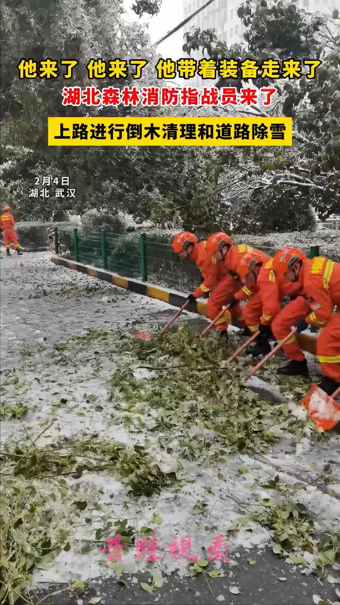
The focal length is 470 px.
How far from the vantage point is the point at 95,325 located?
5.05 metres

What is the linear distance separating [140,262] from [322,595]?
5355 millimetres

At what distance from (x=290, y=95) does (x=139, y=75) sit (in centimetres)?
112

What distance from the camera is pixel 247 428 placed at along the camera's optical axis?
8.84 feet

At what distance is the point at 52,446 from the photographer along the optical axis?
2615 millimetres

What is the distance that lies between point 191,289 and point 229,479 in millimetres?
3385

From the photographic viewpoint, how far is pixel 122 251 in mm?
7160

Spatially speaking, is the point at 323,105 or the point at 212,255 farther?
the point at 212,255

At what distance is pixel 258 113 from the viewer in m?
3.38

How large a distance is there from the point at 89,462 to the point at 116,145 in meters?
2.66

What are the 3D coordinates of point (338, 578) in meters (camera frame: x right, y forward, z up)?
(0.59, 1.63, -0.96)

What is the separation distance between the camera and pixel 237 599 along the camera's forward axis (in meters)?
1.57

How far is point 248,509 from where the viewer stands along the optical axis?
2018 millimetres

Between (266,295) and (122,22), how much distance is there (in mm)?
2799

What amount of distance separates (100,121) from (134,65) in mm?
511

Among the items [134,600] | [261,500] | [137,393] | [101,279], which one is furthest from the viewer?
[101,279]

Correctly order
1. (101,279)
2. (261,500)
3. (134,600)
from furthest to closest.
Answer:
(101,279), (261,500), (134,600)

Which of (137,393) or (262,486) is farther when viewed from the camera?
(137,393)

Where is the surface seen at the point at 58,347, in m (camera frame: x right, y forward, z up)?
(-1.06, 4.43, -0.42)

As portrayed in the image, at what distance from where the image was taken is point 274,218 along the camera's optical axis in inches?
169

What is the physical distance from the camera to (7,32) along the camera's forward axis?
412 cm

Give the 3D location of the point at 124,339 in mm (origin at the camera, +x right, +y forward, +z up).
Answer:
(-445, 4574, -357)

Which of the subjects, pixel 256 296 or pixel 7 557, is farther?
pixel 256 296
